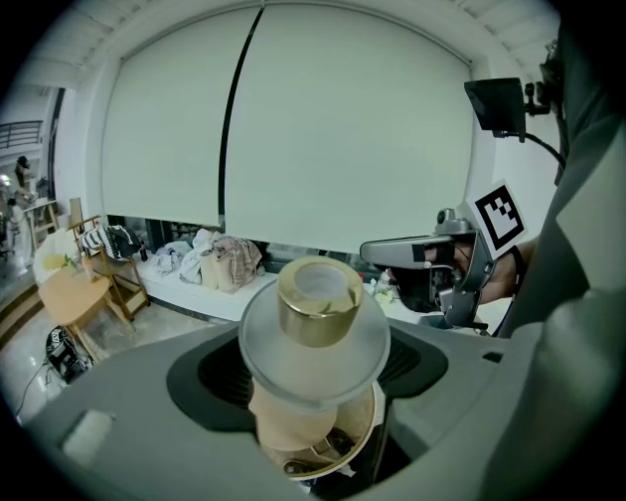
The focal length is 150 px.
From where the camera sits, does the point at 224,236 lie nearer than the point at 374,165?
Nope.
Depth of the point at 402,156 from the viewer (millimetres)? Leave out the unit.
771
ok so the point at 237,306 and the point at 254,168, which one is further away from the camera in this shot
point at 237,306
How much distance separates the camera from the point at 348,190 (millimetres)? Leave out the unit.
862
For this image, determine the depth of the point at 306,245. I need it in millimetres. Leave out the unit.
996
